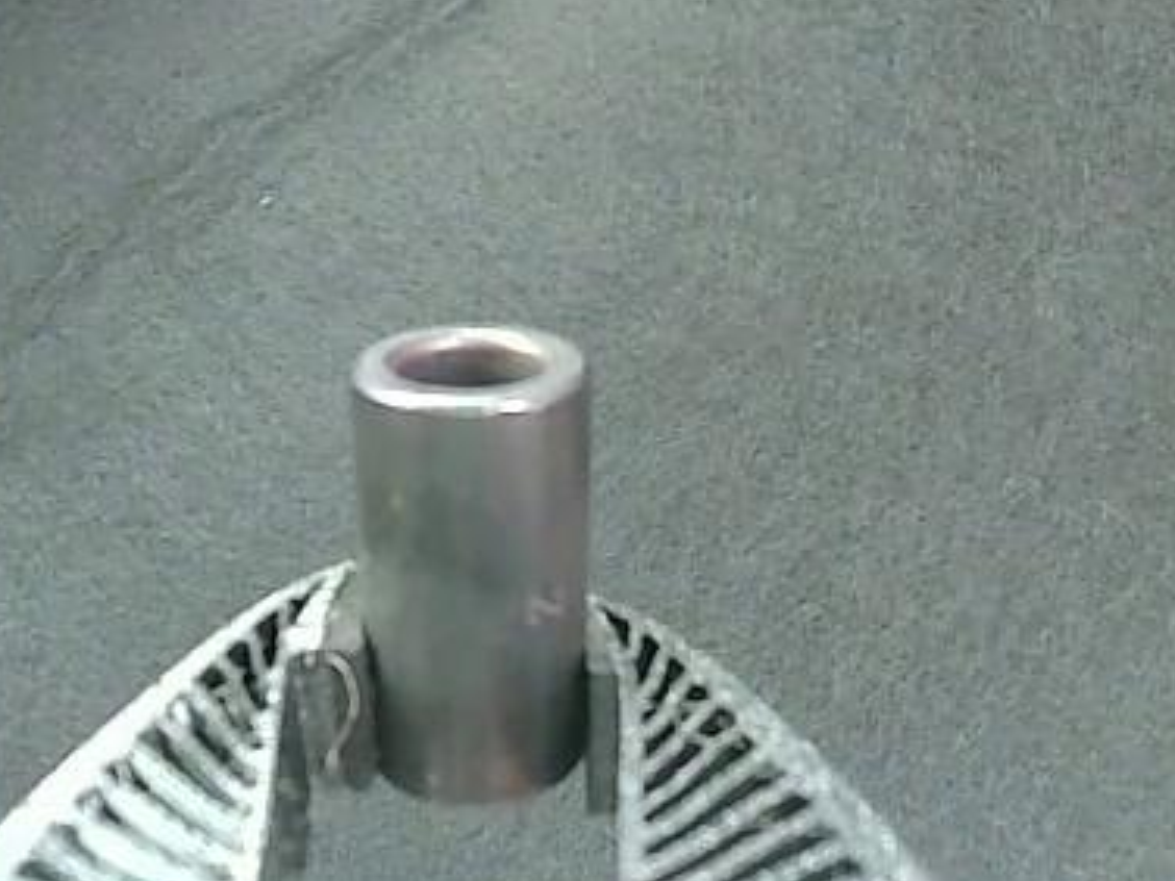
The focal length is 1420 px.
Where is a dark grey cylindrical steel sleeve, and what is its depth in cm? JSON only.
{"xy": [467, 410], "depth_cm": 11.1}
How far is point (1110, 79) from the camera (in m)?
0.289
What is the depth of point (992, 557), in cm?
23.9
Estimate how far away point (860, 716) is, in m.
0.226
